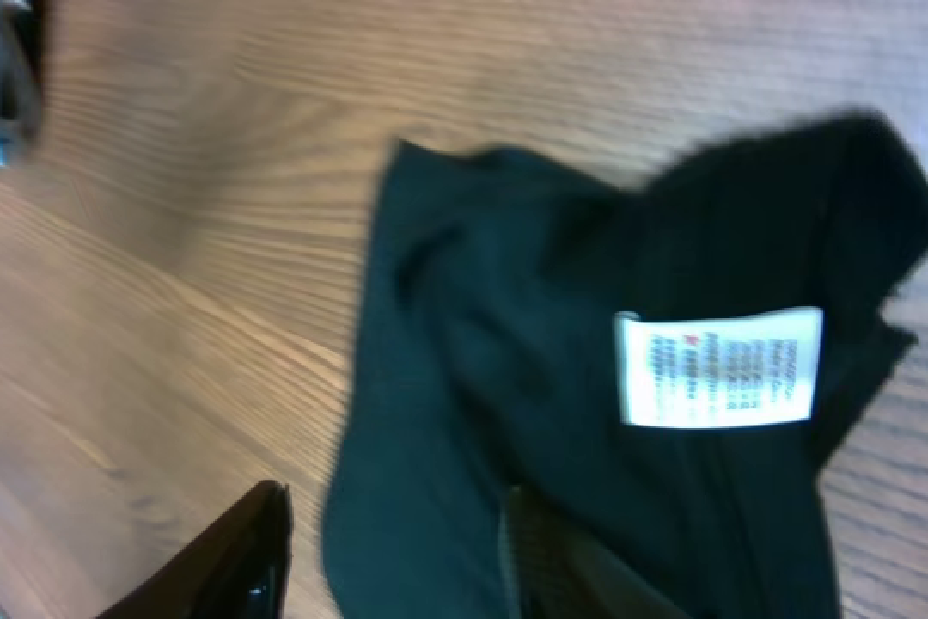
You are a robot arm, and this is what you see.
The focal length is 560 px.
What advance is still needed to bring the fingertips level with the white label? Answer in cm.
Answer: 8.6 centimetres.
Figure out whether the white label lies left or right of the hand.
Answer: Right.
